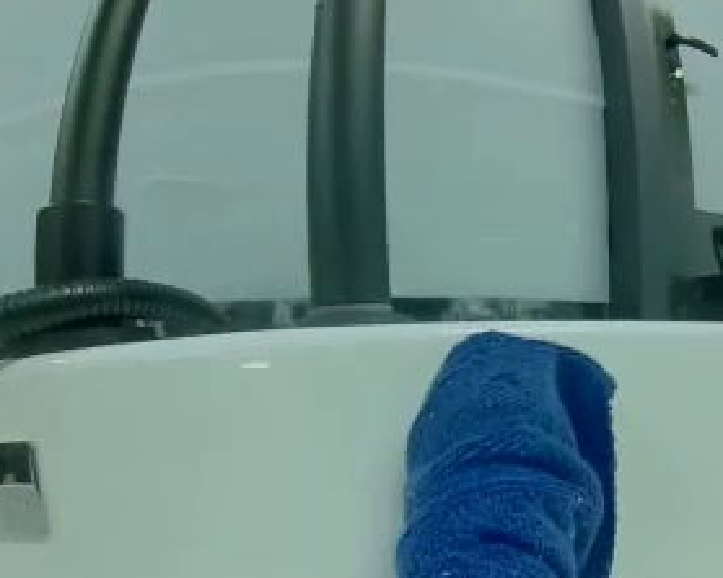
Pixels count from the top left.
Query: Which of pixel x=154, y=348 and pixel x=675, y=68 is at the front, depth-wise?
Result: pixel x=154, y=348
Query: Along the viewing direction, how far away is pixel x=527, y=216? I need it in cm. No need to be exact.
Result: 63
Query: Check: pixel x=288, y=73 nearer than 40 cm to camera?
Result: no
